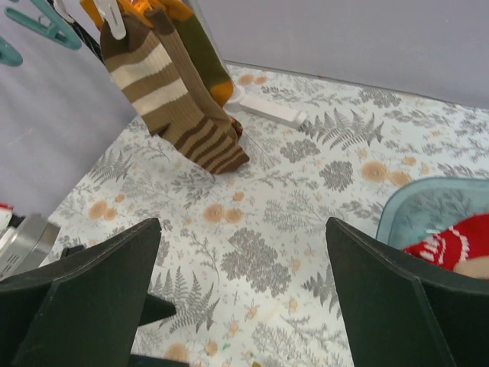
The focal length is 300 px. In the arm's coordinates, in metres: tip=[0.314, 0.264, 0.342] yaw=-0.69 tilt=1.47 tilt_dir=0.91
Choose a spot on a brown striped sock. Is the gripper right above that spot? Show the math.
Brown striped sock: at (165, 30)
Where the gripper would land: (317, 328)
Gap right in the image ≈ -0.104 m
Gap up in the image ≈ 0.276 m
Image right, in the arm's axes = (cos(yaw), sin(yaw)) = (cos(-0.69), sin(-0.69)) = (0.771, -0.637)
Image up, in the arm's axes = (-sin(yaw), cos(yaw)) = (0.637, 0.771)
Move = gap right × image right + gap up × image up = -0.104 × (0.771, -0.637) + 0.276 × (0.637, 0.771) = (0.096, 0.279) m
Target = tip + move = (0.314, 0.264) + (0.096, 0.279) = (0.410, 0.543) m
Length of the move = √(0.096² + 0.279²) = 0.295 m
Lined up (within 0.02 m)? 0.295 ≥ 0.02, so no
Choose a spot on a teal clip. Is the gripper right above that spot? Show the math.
Teal clip: at (58, 30)
Where the gripper would land: (317, 328)
Gap right in the image ≈ -0.163 m
Gap up in the image ≈ 0.199 m
Image right, in the arm's axes = (cos(yaw), sin(yaw)) = (cos(-0.69), sin(-0.69)) = (0.771, -0.637)
Image up, in the arm's axes = (-sin(yaw), cos(yaw)) = (0.637, 0.771)
Move = gap right × image right + gap up × image up = -0.163 × (0.771, -0.637) + 0.199 × (0.637, 0.771) = (0.001, 0.257) m
Target = tip + move = (0.314, 0.264) + (0.001, 0.257) = (0.315, 0.521) m
Length of the move = √(0.001² + 0.257²) = 0.257 m
Lined up (within 0.02 m)? 0.257 ≥ 0.02, so no
